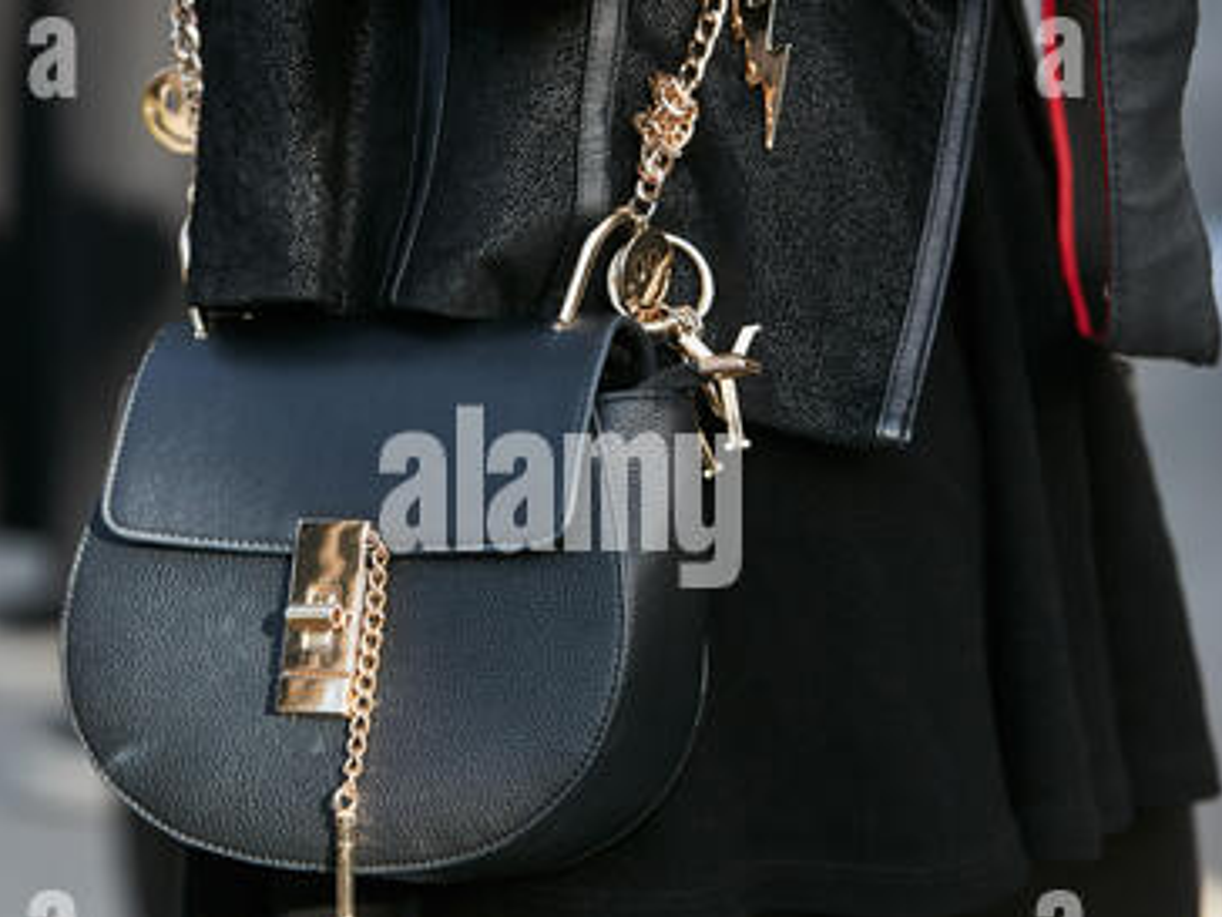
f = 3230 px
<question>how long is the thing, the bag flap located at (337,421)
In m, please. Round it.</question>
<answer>Approximately 0.18 metres.</answer>
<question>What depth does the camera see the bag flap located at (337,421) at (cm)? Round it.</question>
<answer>Approximately 121 centimetres.</answer>
